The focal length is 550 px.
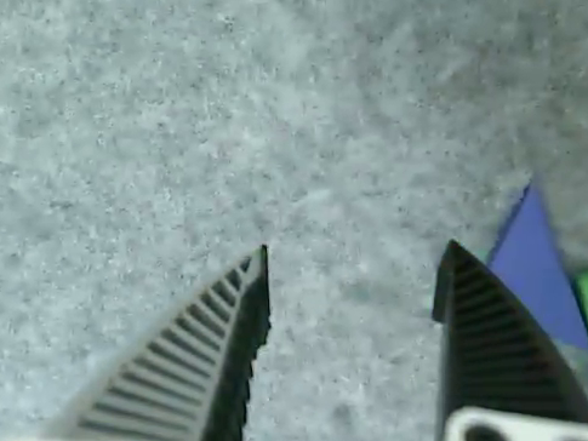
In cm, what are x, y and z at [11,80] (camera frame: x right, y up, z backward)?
(-11.3, 5.6, -22.4)

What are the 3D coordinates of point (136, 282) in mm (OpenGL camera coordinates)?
(-66, -26, -234)

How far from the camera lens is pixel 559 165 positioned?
0.195 m

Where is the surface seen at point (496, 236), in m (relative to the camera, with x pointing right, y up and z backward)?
(0.076, -0.006, -0.205)

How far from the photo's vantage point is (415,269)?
212mm

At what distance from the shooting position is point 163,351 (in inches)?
3.76

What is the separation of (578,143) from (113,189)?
17.8 cm

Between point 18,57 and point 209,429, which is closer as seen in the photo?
point 209,429

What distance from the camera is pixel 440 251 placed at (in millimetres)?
209

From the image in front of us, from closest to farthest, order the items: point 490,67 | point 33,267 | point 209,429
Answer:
point 209,429 < point 490,67 < point 33,267

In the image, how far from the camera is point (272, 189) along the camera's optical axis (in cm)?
20.9

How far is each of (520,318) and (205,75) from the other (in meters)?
0.145

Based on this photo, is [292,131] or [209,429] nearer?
[209,429]

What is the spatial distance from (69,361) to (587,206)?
0.224 metres

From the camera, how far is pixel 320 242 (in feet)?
0.700

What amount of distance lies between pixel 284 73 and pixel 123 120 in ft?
0.225

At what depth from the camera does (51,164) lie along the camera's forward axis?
0.230 meters

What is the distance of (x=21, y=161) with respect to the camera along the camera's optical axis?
9.11 inches

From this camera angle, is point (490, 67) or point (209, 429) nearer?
point (209, 429)

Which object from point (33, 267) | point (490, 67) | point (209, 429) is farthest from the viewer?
point (33, 267)

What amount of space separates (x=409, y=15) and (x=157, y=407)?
0.152 m

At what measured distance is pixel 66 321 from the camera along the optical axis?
248mm

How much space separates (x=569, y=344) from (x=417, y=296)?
57 mm
